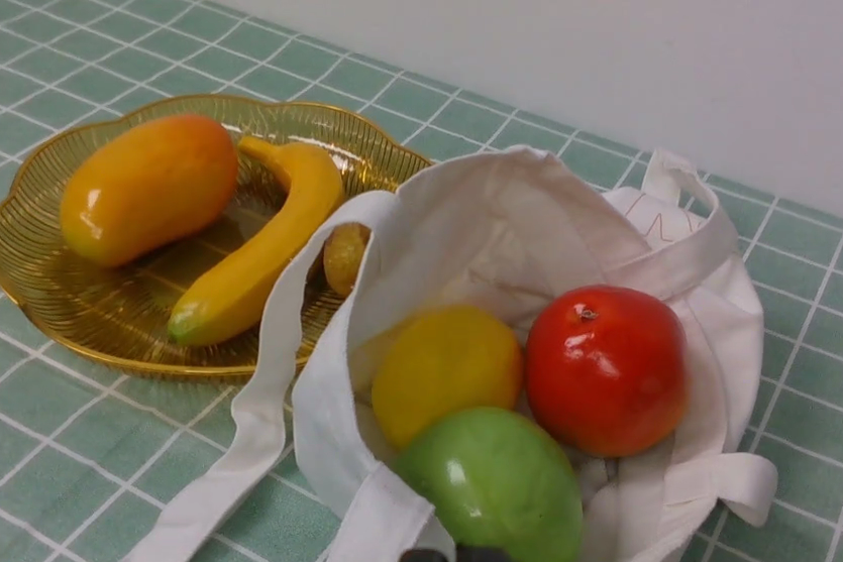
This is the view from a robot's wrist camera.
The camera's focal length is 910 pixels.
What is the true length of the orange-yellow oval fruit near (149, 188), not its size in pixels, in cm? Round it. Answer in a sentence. The true length of the orange-yellow oval fruit near (149, 188), not its pixel size, is 11 cm.
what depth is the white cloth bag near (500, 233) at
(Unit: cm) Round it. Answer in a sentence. Looking through the camera, the white cloth bag near (500, 233) is about 46 cm away.
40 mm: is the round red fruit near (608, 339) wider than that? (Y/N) Y
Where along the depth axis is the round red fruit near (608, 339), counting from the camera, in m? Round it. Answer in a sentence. Looking through the camera, the round red fruit near (608, 339) is about 0.39 m away.
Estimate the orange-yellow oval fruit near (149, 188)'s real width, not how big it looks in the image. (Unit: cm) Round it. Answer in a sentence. Edge to edge, the orange-yellow oval fruit near (149, 188) spans 6 cm.
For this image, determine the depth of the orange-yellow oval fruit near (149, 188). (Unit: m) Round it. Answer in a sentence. The orange-yellow oval fruit near (149, 188) appears at a camera distance of 0.50 m.
